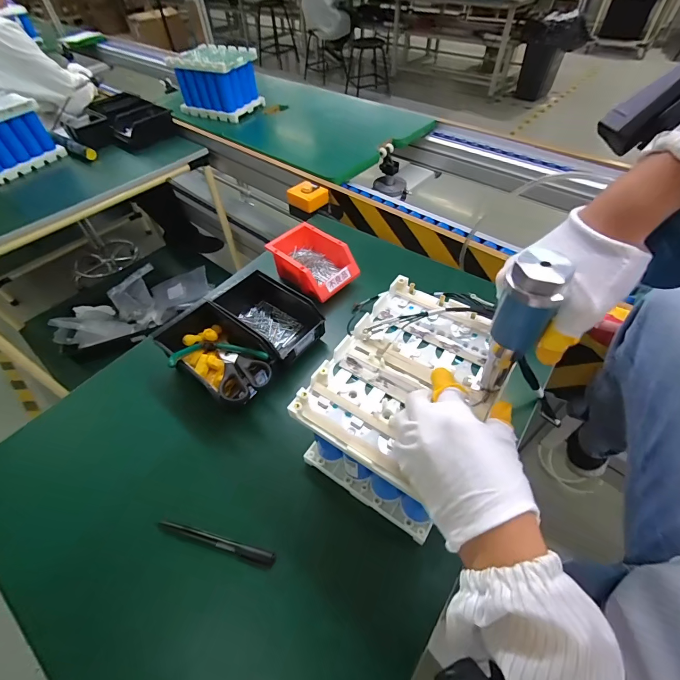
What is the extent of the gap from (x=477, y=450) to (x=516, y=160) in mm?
1110

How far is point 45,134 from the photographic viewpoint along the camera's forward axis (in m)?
1.20

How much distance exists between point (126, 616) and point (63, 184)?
1.45 metres

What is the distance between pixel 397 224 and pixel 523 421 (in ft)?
1.71

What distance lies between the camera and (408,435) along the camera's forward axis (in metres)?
0.29

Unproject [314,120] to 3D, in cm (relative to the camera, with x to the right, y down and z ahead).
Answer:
(-10.3, -89.2, 141.8)

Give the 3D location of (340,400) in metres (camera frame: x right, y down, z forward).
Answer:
(0.001, 0.064, 0.375)

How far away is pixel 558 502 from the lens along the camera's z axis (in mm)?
1236

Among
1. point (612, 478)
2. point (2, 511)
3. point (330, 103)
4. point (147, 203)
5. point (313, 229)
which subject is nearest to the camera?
point (2, 511)

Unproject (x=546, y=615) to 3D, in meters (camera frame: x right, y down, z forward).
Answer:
(0.115, 0.152, 0.198)

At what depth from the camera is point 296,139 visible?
57.28 inches

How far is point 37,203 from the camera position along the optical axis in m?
1.25

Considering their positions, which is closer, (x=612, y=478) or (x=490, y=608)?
(x=490, y=608)

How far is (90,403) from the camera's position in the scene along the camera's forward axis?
1.937ft

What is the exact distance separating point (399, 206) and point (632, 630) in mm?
847

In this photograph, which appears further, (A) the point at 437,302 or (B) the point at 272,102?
(B) the point at 272,102

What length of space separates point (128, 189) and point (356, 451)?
49.65 inches

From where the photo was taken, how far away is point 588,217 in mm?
258

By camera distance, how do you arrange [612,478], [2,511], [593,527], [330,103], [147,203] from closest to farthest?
[2,511], [612,478], [593,527], [330,103], [147,203]

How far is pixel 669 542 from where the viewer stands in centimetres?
40.1

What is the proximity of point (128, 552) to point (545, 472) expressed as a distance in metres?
1.34

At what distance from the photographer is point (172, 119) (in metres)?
1.32

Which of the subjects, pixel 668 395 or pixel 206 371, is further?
pixel 206 371
